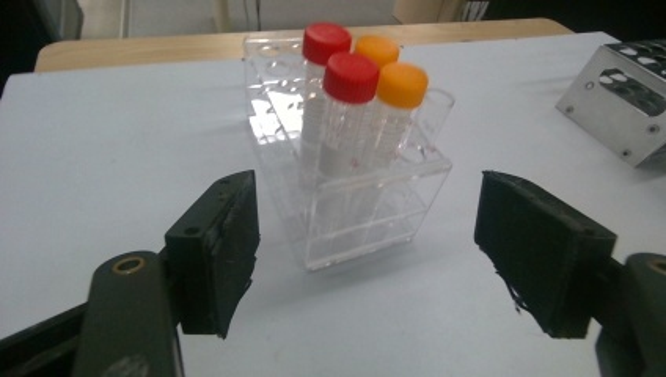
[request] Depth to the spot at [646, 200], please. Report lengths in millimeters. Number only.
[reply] 297
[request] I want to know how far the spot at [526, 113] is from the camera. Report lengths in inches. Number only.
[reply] 14.3
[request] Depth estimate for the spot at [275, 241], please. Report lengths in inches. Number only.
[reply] 8.7
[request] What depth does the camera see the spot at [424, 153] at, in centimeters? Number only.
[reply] 18.9
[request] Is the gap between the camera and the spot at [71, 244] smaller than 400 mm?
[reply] Yes
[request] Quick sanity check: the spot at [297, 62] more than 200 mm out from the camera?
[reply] Yes
